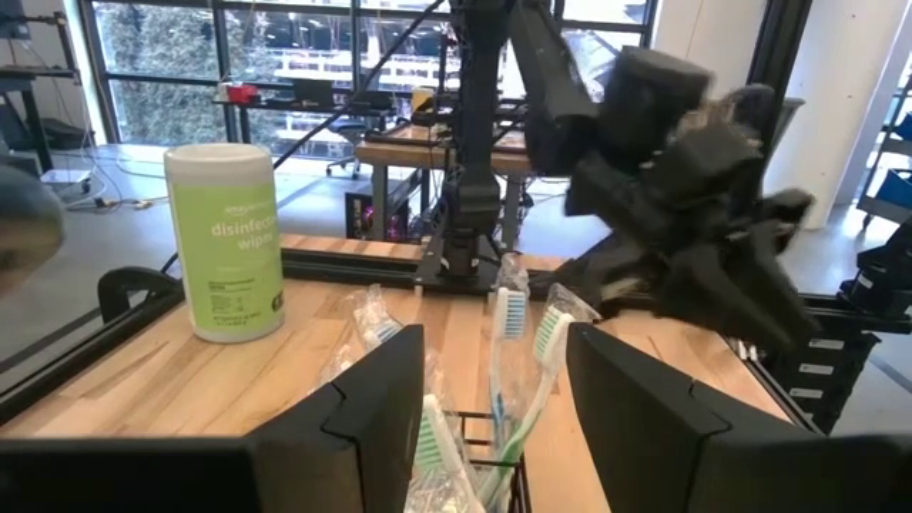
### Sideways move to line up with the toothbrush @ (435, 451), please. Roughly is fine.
2 cm to the left

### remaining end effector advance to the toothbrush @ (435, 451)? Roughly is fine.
10 cm

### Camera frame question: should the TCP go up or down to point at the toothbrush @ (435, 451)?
down

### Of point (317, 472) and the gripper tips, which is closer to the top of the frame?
the gripper tips

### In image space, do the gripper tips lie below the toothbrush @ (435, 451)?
no

